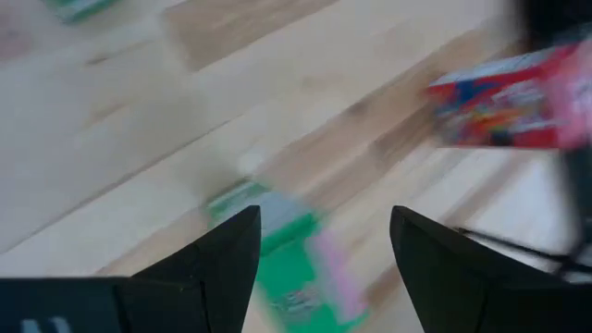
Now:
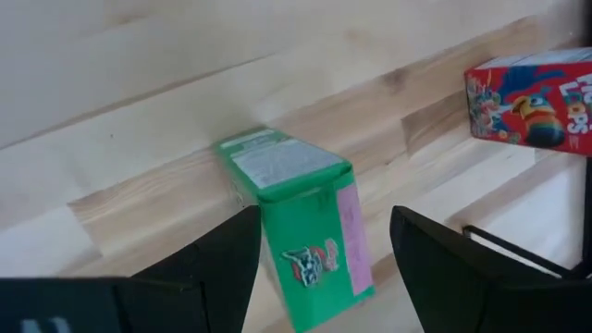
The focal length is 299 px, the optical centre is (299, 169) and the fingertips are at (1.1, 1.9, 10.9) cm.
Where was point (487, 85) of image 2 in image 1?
[445, 98]
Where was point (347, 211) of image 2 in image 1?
[321, 254]
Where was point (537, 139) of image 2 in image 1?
[497, 140]
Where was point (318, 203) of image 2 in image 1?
[296, 251]
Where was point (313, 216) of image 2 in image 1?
[292, 263]
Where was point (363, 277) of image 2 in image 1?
[349, 308]
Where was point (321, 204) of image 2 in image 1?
[299, 252]
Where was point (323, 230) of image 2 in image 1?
[301, 275]
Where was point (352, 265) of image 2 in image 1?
[334, 300]
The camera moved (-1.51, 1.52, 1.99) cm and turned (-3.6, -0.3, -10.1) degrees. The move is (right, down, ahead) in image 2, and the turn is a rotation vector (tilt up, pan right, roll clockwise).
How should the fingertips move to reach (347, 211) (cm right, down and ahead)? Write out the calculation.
Same point in image 1: (321, 254)
Lens distortion: small
With the camera's turn undone = (321, 254) rotated by (3.6, 0.3, 10.1) degrees = (309, 237)
Disparity in x = 309 - 347 = -38 px
Pixels from centre = 309 - 299 = 10 px
Depth = (focal length · move right - pixels from centre · move ahead) / disparity = (299 · (-1.51) - 10 · 1.99) / (-38) = (-451.49 - 19.9) / (-38) = -471.39 / (-38) = 12.4 cm
Right of the camera = (x - centre x) · depth / focal length = (347 - 299) · 12.4 / 299 = 2.0 cm
Down from the camera = (y - centre y) · depth / focal length = (211 - 169) · 12.4 / 299 = 1.7 cm
From the fingertips = (right, down, depth) - fingertips = (2.0, 1.7, 12.4) - (1.1, 1.9, 10.9) = (0.9, -0.2, 1.5) cm
Between the fingers? maybe
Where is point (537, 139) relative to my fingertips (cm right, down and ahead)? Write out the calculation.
Same point in image 1: (497, 140)
Lens distortion: small
With the camera's turn undone = (497, 140) rotated by (3.6, 0.3, 10.1) degrees = (504, 157)
Disparity in x = 504 - 537 = -33 px
Pixels from centre = 504 - 299 = 205 px
Depth = (focal length · move right - pixels from centre · move ahead) / disparity = (299 · (-1.51) - 205 · 1.99) / (-33) = (-451.49 - 407.95) / (-33) = -859.44 / (-33) = 26.0 cm
Right of the camera ≈ 21.0 cm
Down from the camera ≈ -2.6 cm
From the fingertips = (right, down, depth) - fingertips = (21.0, -2.6, 26.0) - (1.1, 1.9, 10.9) = (19.9, -4.5, 15.1) cm
Between the fingers? no
